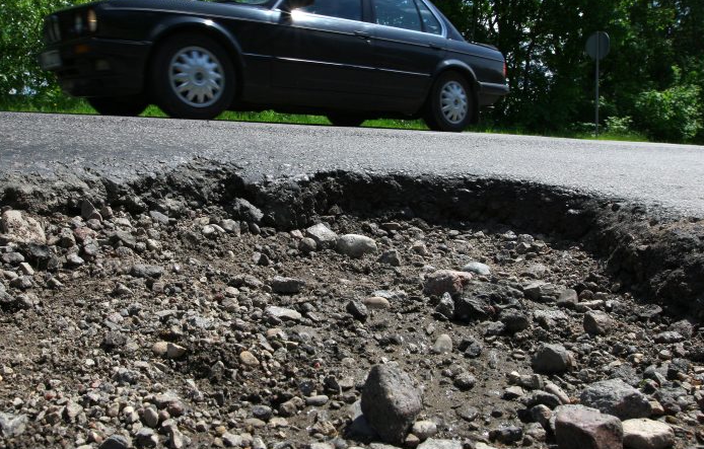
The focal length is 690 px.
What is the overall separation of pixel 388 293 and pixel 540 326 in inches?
21.2

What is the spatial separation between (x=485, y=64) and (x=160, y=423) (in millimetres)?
7384

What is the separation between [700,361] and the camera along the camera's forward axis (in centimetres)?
204

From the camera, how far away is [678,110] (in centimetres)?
2171

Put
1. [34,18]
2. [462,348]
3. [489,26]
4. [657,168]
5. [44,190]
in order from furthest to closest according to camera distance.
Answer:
1. [489,26]
2. [34,18]
3. [657,168]
4. [44,190]
5. [462,348]

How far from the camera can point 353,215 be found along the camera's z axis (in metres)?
3.23

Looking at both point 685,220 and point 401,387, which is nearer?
point 401,387

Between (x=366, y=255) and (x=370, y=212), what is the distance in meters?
0.48

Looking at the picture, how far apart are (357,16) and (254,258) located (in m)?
4.93

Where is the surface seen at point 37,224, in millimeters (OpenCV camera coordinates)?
(-1136, 0, 2435)

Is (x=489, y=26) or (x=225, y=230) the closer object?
(x=225, y=230)

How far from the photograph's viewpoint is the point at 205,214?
2.89m

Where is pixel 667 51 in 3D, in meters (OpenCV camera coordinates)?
(12.90, -7.09, 28.52)

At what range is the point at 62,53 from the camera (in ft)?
18.2

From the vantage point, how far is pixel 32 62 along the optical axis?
1008cm

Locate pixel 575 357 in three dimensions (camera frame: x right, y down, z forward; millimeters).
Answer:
(688, 410, 2133)

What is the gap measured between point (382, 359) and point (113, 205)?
1.36 meters

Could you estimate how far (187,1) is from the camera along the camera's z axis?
229 inches

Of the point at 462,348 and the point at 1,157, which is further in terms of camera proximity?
the point at 1,157

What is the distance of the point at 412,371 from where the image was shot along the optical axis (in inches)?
79.6

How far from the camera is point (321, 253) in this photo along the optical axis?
280 cm

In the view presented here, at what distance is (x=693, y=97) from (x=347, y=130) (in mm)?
19941

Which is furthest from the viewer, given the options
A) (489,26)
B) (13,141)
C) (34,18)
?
(489,26)
